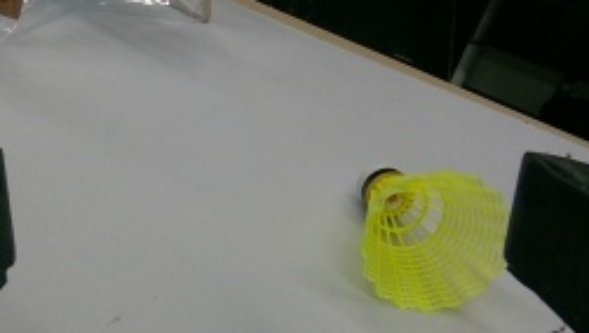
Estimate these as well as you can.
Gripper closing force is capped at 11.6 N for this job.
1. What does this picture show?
A yellow shuttlecock resting on a white table between two dark gripper fingers.
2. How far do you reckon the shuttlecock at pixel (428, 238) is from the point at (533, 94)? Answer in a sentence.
It comes to 1.518 metres.
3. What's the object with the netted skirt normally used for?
It's hit back and forth with rackets in badminton.
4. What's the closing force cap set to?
11.6 N
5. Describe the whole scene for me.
A bright yellow shuttlecock lies on a white tabletop, with dark gripper fingers visible at the left and right edges. Some clear plastic packaging sits at the top left. Beyond the table's tan edge the background is dark.
